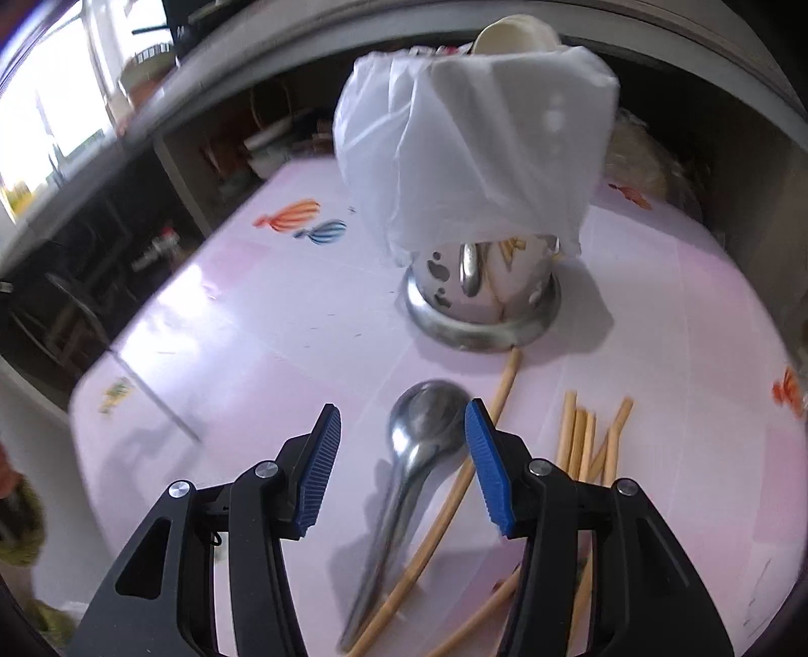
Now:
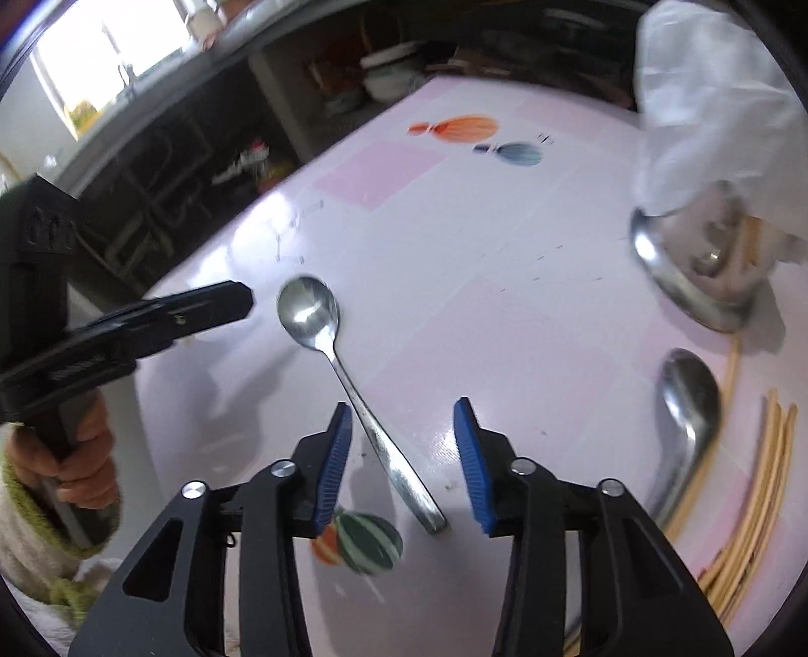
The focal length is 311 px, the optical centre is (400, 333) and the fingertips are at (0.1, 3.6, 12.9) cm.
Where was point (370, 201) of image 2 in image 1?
[219, 294]
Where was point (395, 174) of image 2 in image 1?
[236, 271]
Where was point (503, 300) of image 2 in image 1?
[281, 367]
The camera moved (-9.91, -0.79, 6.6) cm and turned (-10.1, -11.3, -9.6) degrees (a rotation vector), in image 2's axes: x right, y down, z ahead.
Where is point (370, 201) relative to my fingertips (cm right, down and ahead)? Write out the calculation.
Match in image 1: (219, 294)
Lens distortion: too large to triangulate
Depth by eye: about 23.7 cm
Right of the camera: about -2.5 cm
Down from the camera: about -10.8 cm
Offset = (right, down, depth) - fingertips = (-2.5, -10.8, 23.7) - (0.1, 3.6, 12.9) = (-2.6, -14.4, 10.8) cm
If I closed now, would that point be between the fingertips? no
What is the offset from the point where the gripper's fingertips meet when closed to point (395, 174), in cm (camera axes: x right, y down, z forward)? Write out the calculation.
Match in image 1: (236, 271)
Lens distortion: too large to triangulate
Depth by eye: about 24.9 cm
Right of the camera: about -0.4 cm
Down from the camera: about -14.0 cm
Offset = (right, down, depth) - fingertips = (-0.4, -14.0, 24.9) - (0.1, 3.6, 12.9) = (-0.5, -17.6, 12.0) cm
If I closed now, would that point be between the fingertips? no
